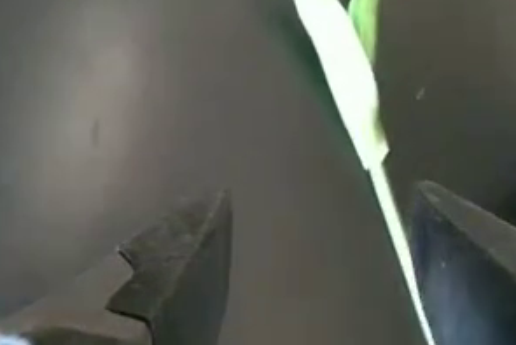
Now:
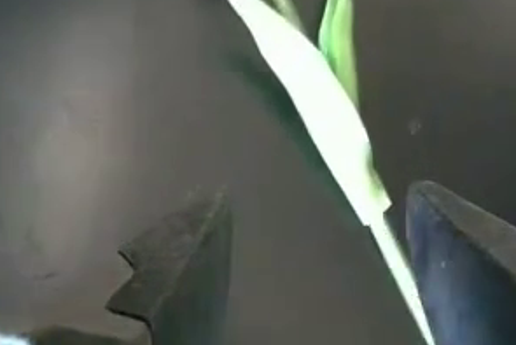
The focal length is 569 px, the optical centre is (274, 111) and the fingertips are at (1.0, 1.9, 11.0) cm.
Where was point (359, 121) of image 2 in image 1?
[373, 82]
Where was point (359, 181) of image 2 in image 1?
[365, 130]
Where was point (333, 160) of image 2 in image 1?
[347, 111]
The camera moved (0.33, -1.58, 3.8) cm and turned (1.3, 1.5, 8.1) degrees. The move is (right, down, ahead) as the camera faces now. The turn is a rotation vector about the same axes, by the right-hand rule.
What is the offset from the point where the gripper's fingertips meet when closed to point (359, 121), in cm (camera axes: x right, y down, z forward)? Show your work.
In image 1: (373, 82)
Lens distortion: small
With the camera's turn undone = (373, 82) rotated by (-1.3, -1.5, -8.1) degrees = (354, 82)
Parallax in y = 82 - 121 = -39 px
Pixels from centre = 82 - 111 = -29 px
Depth = (focal length · move down - pixels from centre · move ahead) / parallax = (569 · (-1.58) - (-29) · 3.8) / (-39) = (-899.02 - (-110.2)) / (-39) = -788.82 / (-39) = 20.2 cm
Right of the camera = (x - centre x) · depth / focal length = (359 - 274) · 20.2 / 569 = 3.0 cm
Down from the camera = (y - centre y) · depth / focal length = (121 - 111) · 20.2 / 569 = 0.4 cm
Offset = (right, down, depth) - fingertips = (3.0, 0.4, 20.2) - (1.0, 1.9, 11.0) = (2.0, -1.5, 9.2) cm
If I closed now, would that point be between the fingertips? no
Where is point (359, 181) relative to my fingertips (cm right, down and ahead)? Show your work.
In image 1: (365, 130)
Lens distortion: small
With the camera's turn undone = (365, 130) rotated by (-1.3, -1.5, -8.1) degrees = (353, 131)
Parallax in y = 131 - 181 = -50 px
Pixels from centre = 131 - 111 = 20 px
Depth = (focal length · move down - pixels from centre · move ahead) / parallax = (569 · (-1.58) - 20 · 3.8) / (-50) = (-899.02 - 76) / (-50) = -975.02 / (-50) = 19.5 cm
Right of the camera = (x - centre x) · depth / focal length = (359 - 274) · 19.5 / 569 = 2.9 cm
Down from the camera = (y - centre y) · depth / focal length = (181 - 111) · 19.5 / 569 = 2.4 cm
Offset = (right, down, depth) - fingertips = (2.9, 2.4, 19.5) - (1.0, 1.9, 11.0) = (1.9, 0.5, 8.5) cm
If I closed now, would that point be between the fingertips? no
